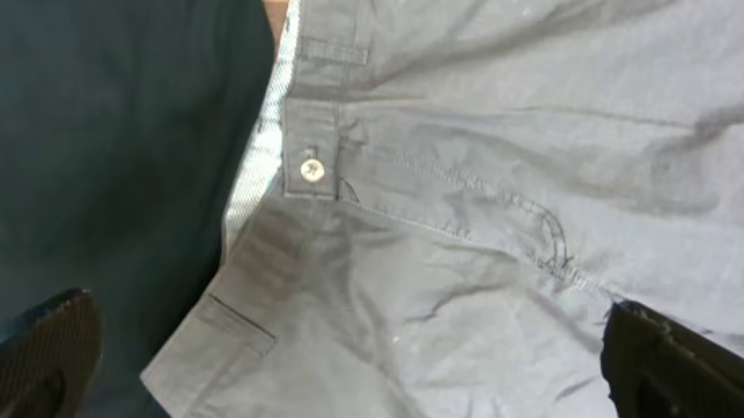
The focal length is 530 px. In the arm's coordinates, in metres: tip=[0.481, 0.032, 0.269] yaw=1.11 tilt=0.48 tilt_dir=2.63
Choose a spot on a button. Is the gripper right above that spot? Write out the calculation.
Button: pixel (311, 169)
Spot straight below the gripper: (342, 192)
Offset right in the image ≈ -0.022 m
Offset up in the image ≈ 0.016 m
Image right, in the arm's axes = (cos(yaw), sin(yaw)) = (cos(1.11), sin(1.11)) = (0.445, 0.896)
Image up, in the arm's axes = (-sin(yaw), cos(yaw)) = (-0.896, 0.445)
Move = offset right × image right + offset up × image up = -0.022 × (0.445, 0.896) + 0.016 × (-0.896, 0.445) = (-0.024, -0.013) m
New position = tip + move = (0.481, 0.032) + (-0.024, -0.013) = (0.457, 0.019) m
Length of the move = √((-0.024)² + (-0.013)²) = 0.027 m
Lined up (within 0.02 m)? 0.027 ≥ 0.02, so no
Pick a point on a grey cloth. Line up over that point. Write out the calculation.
Grey cloth: pixel (575, 100)
Spot straight below the gripper: (342, 192)
Offset right in the image ≈ 0.164 m
Offset up in the image ≈ 0.068 m
Image right, in the arm's axes = (cos(yaw), sin(yaw)) = (cos(1.11), sin(1.11)) = (0.445, 0.896)
Image up, in the arm's axes = (-sin(yaw), cos(yaw)) = (-0.896, 0.445)
Move = offset right × image right + offset up × image up = 0.164 × (0.445, 0.896) + 0.068 × (-0.896, 0.445) = (0.012, 0.177) m
New position = tip + move = (0.481, 0.032) + (0.012, 0.177) = (0.493, 0.209) m
Length of the move = √(0.012² + 0.177²) = 0.177 m
Lined up before the move (within 0.02 m)? 0.177 ≥ 0.02, so no
